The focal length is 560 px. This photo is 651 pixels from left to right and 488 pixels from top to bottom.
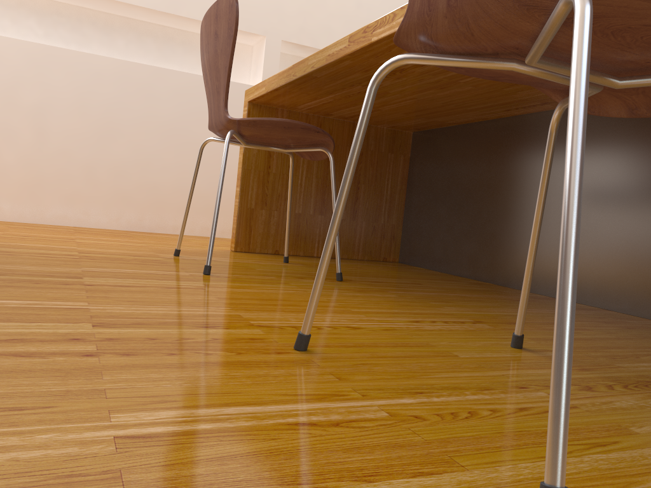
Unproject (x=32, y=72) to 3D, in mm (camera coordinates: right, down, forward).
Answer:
(-1286, -754, 2472)

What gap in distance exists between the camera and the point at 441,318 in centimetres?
107

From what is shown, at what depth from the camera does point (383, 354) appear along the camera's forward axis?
2.41 feet

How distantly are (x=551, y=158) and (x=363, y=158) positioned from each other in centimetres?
153

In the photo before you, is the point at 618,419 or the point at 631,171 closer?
the point at 618,419

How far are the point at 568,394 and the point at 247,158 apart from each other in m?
1.84

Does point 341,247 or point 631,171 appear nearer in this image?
point 631,171

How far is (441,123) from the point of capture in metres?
2.12

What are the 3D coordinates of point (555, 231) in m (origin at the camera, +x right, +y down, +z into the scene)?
(0.68, -0.04, 1.65)

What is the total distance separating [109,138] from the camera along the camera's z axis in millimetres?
2626

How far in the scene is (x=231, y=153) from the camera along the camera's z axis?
2.87 m

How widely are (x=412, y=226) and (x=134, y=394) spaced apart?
1.92m

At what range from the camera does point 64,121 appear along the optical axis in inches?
100

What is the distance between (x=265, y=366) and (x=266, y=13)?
262cm

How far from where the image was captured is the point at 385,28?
3.88 feet

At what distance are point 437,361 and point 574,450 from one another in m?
0.27

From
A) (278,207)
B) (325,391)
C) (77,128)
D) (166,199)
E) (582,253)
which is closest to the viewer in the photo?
(325,391)

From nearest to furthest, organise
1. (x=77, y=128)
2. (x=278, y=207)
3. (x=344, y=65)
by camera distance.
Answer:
(x=344, y=65)
(x=278, y=207)
(x=77, y=128)

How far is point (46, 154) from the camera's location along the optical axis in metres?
2.52

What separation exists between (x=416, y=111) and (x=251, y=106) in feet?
1.98

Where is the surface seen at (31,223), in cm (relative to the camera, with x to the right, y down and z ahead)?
(-132, -9, 252)

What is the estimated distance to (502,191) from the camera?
73.5 inches

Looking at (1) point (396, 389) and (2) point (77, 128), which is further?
(2) point (77, 128)
